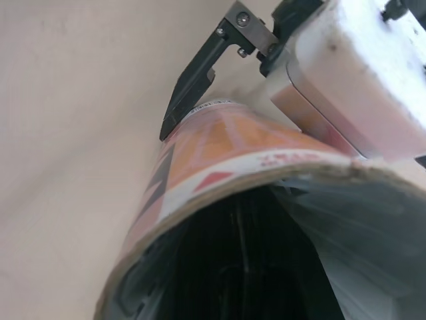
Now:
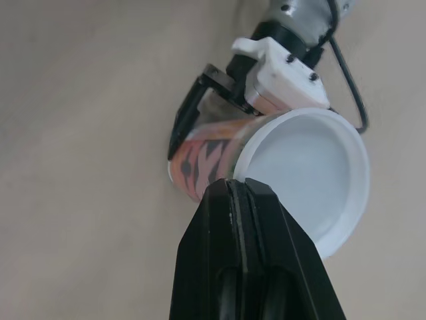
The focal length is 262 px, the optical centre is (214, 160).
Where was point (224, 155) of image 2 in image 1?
moved
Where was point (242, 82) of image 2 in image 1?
moved
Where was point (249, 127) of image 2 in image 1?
moved
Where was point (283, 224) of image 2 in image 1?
on the gripper
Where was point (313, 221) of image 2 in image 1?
out of view
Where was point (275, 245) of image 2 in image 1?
on the gripper
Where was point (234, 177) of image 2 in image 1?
moved
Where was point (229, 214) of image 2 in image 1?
on the gripper
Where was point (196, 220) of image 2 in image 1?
on the gripper
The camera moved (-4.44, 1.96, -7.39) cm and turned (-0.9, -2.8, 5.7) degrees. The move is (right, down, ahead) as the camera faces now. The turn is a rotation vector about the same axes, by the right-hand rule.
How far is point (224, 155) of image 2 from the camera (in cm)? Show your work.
Match in image 1: it moved, so can't triangulate
Estimated depth ≈ 11.4 cm
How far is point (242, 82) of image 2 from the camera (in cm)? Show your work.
Match in image 1: it moved, so can't triangulate
Estimated depth ≈ 19.3 cm
